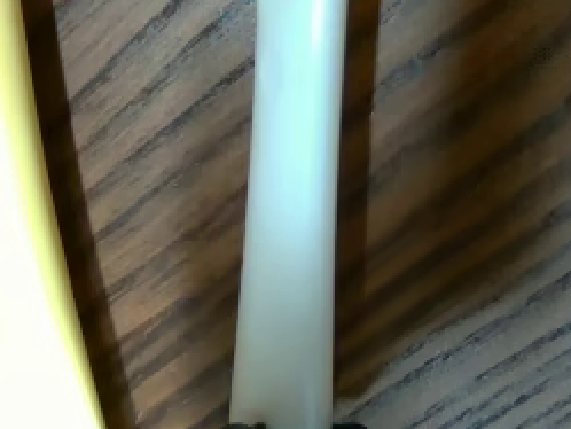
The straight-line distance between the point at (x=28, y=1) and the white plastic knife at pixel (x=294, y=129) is 36 millimetres.
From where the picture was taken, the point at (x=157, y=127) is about 94 millimetres away.
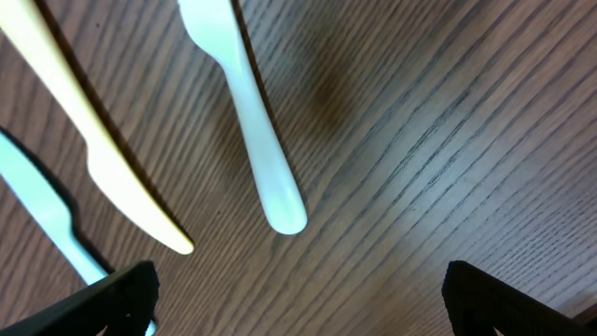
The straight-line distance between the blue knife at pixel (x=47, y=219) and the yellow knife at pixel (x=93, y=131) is 69 millimetres.
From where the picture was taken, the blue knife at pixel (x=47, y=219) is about 171 millimetres away.
